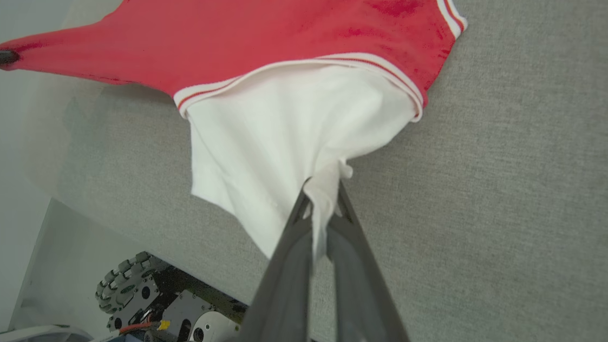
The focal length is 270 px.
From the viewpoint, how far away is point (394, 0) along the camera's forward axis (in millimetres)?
195

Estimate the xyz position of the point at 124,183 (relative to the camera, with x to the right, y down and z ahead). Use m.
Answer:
(-0.203, 0.014, 0.305)

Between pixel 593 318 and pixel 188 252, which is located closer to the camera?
pixel 593 318

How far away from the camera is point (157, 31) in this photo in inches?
11.50

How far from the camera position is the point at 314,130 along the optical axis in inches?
5.53

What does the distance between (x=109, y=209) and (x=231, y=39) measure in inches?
9.44

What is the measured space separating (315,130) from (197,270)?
192mm

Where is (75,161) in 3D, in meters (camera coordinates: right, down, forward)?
(-0.300, -0.012, 0.351)

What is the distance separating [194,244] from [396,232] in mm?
184

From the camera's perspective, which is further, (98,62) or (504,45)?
(98,62)

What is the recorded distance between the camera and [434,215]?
0.18 metres

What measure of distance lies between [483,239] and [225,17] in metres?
0.29

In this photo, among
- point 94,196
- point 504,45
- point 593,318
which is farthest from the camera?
point 94,196

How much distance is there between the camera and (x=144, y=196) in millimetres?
289

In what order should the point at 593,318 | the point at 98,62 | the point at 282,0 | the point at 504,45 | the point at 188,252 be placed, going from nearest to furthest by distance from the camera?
the point at 593,318, the point at 504,45, the point at 282,0, the point at 188,252, the point at 98,62

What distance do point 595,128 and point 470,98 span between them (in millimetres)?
72

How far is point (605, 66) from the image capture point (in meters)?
0.15

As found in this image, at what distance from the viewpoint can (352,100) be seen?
0.14 m

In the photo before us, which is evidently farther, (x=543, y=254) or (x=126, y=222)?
(x=126, y=222)

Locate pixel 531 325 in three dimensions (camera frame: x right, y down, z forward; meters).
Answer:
(0.134, 0.092, 0.151)

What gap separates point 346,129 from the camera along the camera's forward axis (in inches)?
5.34

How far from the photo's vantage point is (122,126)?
31.4cm
